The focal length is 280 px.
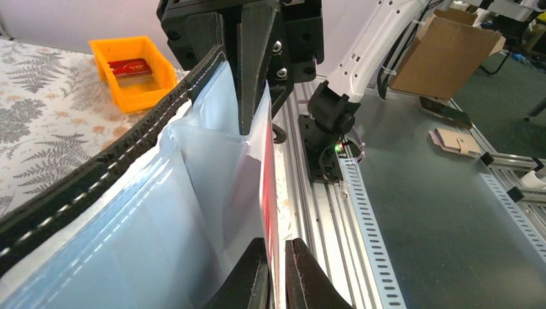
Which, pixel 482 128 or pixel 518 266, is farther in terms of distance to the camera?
pixel 482 128

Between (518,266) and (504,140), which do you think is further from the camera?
(504,140)

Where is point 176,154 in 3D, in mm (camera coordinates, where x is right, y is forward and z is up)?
(-27, 77, 0)

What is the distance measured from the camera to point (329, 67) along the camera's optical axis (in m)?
0.83

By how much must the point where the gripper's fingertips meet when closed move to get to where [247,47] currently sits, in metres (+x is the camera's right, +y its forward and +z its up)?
(-0.016, 0.051, 0.090)

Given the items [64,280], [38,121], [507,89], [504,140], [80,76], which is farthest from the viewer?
[507,89]

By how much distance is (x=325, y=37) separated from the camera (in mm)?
763

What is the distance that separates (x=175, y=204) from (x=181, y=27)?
12.9cm

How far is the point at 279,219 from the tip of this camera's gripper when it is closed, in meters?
0.39

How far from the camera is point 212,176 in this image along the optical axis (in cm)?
8.8

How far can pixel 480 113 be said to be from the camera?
269.4cm

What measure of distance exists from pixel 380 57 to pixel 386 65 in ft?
1.32

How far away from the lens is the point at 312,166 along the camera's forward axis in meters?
0.56

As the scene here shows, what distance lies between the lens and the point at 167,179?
72 millimetres

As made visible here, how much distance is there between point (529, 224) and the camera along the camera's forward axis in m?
0.59

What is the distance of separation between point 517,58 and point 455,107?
483.6 centimetres

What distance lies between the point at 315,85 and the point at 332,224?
445mm

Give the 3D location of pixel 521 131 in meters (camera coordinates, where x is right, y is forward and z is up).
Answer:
(2.359, 2.632, 0.217)

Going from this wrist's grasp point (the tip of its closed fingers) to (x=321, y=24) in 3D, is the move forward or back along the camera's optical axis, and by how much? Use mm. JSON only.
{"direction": "forward", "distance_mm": 77}

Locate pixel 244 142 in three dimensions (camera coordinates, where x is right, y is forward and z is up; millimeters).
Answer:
(-10, 91, 4)

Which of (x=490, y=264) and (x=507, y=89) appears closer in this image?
(x=490, y=264)

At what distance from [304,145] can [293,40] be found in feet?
1.40

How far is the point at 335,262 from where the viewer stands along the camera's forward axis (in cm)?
43.9

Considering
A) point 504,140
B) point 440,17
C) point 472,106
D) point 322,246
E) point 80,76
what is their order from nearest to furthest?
point 322,246, point 80,76, point 440,17, point 504,140, point 472,106

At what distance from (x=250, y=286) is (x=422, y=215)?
577 millimetres

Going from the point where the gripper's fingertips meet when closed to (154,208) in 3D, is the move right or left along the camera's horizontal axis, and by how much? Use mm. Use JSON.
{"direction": "left", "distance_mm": 31}

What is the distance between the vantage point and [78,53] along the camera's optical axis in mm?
658
